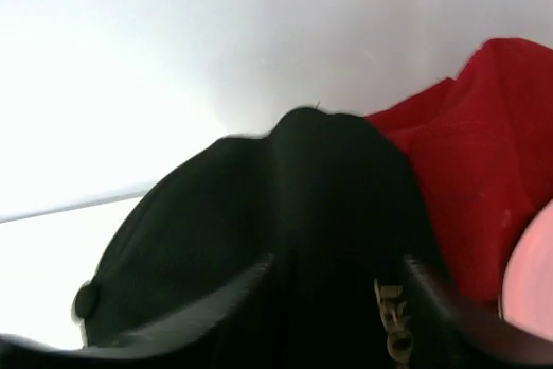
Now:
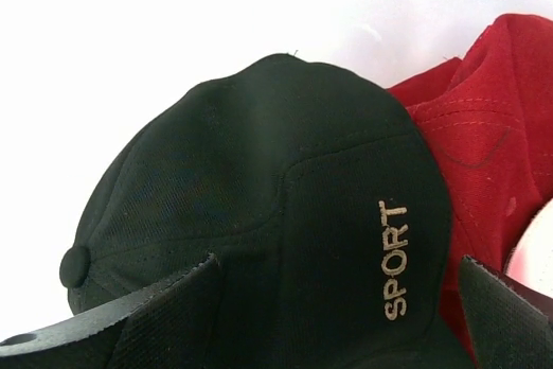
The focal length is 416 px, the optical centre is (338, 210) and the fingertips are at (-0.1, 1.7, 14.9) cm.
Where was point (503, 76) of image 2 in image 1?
[491, 99]
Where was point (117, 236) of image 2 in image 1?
[130, 274]
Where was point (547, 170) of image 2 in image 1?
[537, 182]
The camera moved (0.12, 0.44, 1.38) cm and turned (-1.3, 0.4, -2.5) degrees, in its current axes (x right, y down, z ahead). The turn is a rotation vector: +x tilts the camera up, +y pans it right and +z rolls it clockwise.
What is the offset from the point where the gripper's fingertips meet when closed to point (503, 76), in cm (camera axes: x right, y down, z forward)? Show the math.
Match in image 1: (491, 99)
Lens distortion: small
With the camera's turn undone = (491, 99) rotated by (1.3, -0.4, 2.5) degrees = (494, 96)
Parallax in y = 96 − 76 = 20 px
Pixels from centre = 96 − 210 = -114 px
Depth = (focal length × move down − pixels from centre × move ahead) / parallax = (416 × 0.44 − (-114) × 1.38) / 20 = (183.04 − (-157.32)) / 20 = 340.36 / 20 = 17.0 cm
Right of the camera ≈ 6.9 cm
Down from the camera ≈ -5.5 cm
Offset = (right, down, depth) − fingertips = (6.9, -5.5, 17.0) − (-0.1, 1.7, 14.9) = (7.0, -7.2, 2.1) cm
Between the fingers? no
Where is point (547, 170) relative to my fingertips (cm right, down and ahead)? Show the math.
Match in image 1: (537, 182)
Lens distortion: small
With the camera's turn undone = (537, 182) rotated by (1.3, -0.4, 2.5) degrees = (535, 181)
Parallax in x = 535 − 547 = -12 px
Pixels from centre = 535 − 338 = 197 px
Depth = (focal length × move right − pixels from centre × move ahead) / parallax = (416 × 0.12 − 197 × 1.38) / (-12) = (49.92 − 271.86) / (-12) = -221.94 / (-12) = 18.5 cm
Right of the camera ≈ 9.5 cm
Down from the camera ≈ -1.8 cm
Offset = (right, down, depth) − fingertips = (9.5, -1.8, 18.5) − (-0.1, 1.7, 14.9) = (9.6, -3.5, 3.6) cm
Between the fingers? no
